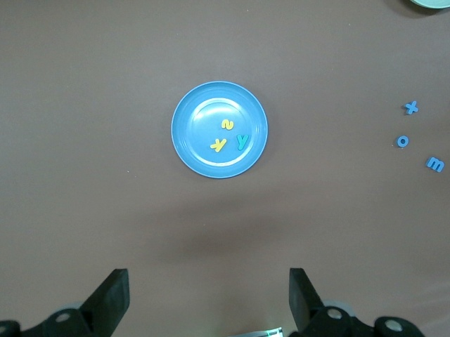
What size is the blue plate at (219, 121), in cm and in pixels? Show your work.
True size ≈ 19.7 cm
Edges: (219, 81), (219, 177)
Size in pixels = 177 - 81 = 96 px
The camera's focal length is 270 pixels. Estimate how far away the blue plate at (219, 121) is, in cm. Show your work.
Depth = focal length * true size / size in pixels = 270 * 19.7 / 96 = 55.4 cm
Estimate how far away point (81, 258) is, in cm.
60.8
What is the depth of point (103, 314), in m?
0.12
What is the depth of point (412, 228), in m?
0.64
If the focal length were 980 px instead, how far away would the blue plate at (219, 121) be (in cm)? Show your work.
Depth = focal length * true size / size in pixels = 980 * 19.7 / 96 = 201.1 cm
